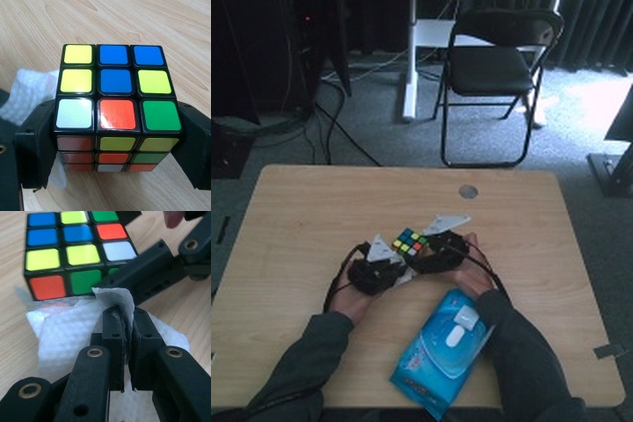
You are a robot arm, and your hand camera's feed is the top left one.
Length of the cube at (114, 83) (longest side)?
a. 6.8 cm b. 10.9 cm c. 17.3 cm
a.
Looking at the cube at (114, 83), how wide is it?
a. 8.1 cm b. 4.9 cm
b.
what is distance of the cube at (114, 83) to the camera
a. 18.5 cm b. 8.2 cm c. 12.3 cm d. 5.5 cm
b.
